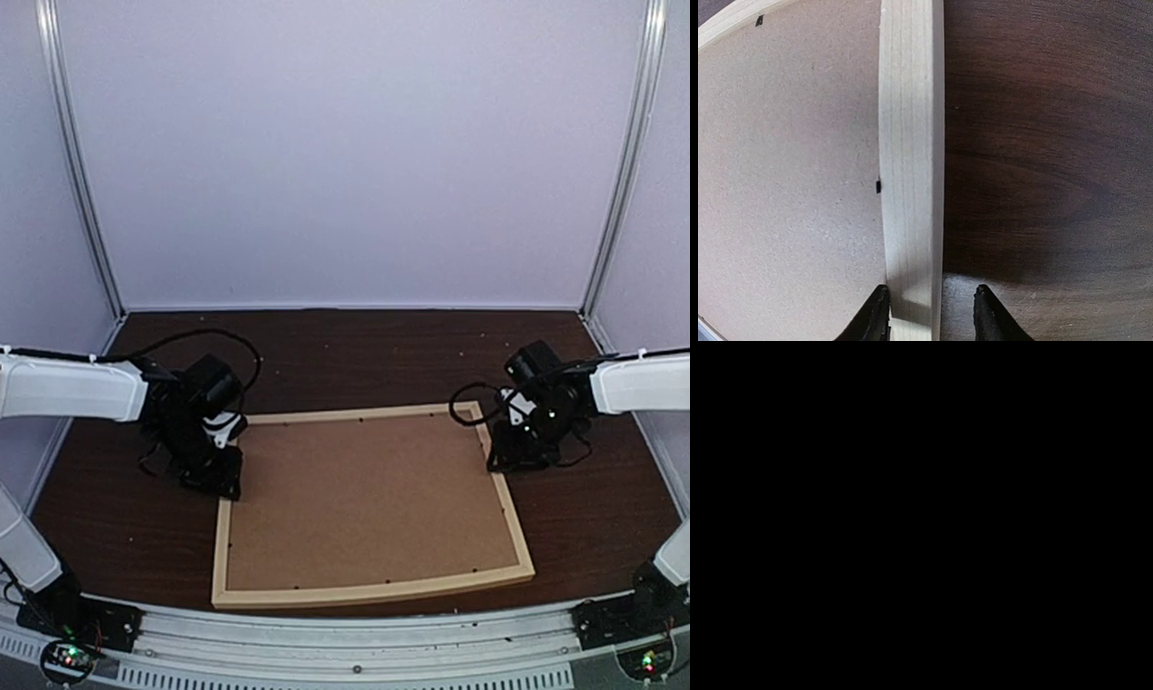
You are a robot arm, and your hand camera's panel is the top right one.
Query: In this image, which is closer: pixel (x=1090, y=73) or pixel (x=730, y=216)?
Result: The nearer one is pixel (x=1090, y=73).
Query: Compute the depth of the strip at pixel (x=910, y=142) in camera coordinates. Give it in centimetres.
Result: Roughly 8.1 centimeters from the viewpoint.
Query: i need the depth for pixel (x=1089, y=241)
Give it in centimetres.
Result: About 9.1 centimeters from the camera.
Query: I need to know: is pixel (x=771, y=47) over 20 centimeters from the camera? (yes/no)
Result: No
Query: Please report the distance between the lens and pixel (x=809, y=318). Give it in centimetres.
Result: It's about 12.7 centimeters away.
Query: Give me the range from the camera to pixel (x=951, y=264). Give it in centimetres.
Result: I'd say 10.6 centimeters.
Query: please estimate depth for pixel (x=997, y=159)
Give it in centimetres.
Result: It's roughly 9.4 centimeters from the lens.
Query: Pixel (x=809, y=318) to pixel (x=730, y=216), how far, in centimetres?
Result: Estimated: 8.8 centimeters.
